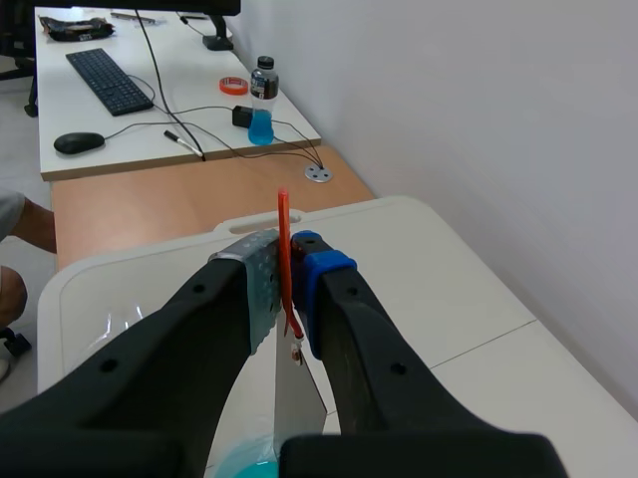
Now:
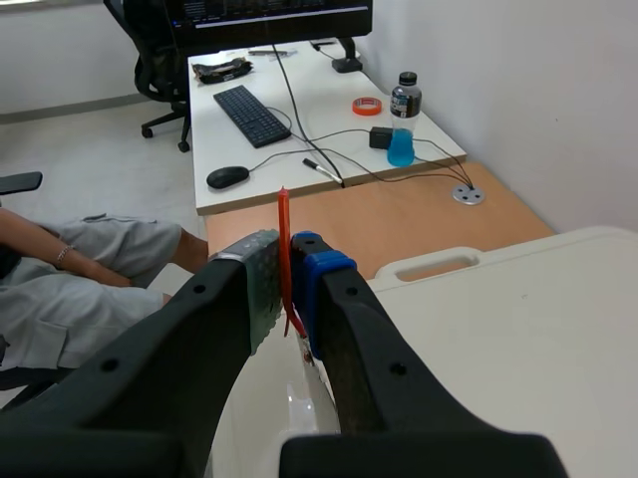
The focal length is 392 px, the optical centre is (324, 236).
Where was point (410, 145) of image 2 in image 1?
[269, 126]
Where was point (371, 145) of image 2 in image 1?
[233, 123]
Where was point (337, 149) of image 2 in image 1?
[199, 124]
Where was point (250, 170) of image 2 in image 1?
[106, 138]
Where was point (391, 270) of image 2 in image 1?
[226, 225]
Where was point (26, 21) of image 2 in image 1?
out of view
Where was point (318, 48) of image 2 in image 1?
[186, 21]
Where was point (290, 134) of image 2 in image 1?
[152, 105]
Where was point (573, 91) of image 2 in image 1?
[396, 89]
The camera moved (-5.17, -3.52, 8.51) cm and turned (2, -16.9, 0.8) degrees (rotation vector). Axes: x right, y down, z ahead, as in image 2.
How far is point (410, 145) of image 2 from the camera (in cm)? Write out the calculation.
Match in image 1: (269, 126)
Lens distortion: small
Corrected for the turn = (269, 126) rotated by (-2, 16.9, -0.8) degrees = (384, 140)
Parallax in x = 384 - 410 = -26 px
Pixels from centre = 384 - 324 = 60 px
Depth = (focal length · move right - pixels from centre · move ahead) / parallax = (392 · (-5.17) - 60 · 8.51) / (-26) = (-2026.64 - 510.6) / (-26) = -2537.24 / (-26) = 97.6 cm
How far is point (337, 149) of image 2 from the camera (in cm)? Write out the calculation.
Match in image 1: (199, 124)
Lens distortion: small
Corrected for the turn = (199, 124) rotated by (-2, 16.9, -0.8) degrees = (318, 145)
Parallax in x = 318 - 337 = -19 px
Pixels from centre = 318 - 324 = -6 px
Depth = (focal length · move right - pixels from centre · move ahead) / parallax = (392 · (-5.17) - (-6) · 8.51) / (-19) = (-2026.64 - (-51.06)) / (-19) = -1975.58 / (-19) = 104.0 cm
